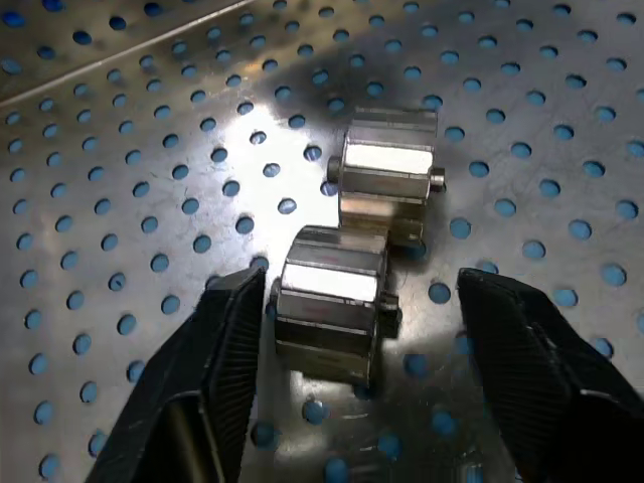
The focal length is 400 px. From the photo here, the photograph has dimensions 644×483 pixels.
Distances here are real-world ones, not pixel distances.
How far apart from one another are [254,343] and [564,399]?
0.206ft

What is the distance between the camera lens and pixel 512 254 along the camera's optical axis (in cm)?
11.0

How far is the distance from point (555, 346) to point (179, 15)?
171mm

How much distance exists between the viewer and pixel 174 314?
0.11 meters

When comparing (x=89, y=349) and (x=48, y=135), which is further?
(x=48, y=135)

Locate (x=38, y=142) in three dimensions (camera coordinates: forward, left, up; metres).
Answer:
(0.146, 0.103, 0.037)

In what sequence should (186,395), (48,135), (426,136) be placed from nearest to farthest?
(186,395), (426,136), (48,135)

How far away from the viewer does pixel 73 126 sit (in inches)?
5.81

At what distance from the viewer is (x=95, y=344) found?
0.367 ft

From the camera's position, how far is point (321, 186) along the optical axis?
0.13 metres

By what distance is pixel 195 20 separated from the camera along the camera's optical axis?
0.530ft

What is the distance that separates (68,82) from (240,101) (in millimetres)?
73

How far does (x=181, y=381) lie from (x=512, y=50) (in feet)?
0.48

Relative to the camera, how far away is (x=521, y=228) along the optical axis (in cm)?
11.2

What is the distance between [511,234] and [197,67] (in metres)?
0.13

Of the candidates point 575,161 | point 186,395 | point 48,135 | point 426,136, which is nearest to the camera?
point 186,395

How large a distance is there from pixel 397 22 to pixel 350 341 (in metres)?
0.12

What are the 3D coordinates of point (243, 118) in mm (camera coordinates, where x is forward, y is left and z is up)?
(140, 27, 44)

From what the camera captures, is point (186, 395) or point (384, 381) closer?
point (186, 395)

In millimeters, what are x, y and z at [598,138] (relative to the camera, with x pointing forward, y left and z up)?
(120, -84, 32)

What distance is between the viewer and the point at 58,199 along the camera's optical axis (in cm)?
13.4

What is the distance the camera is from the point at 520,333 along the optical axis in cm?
7.3
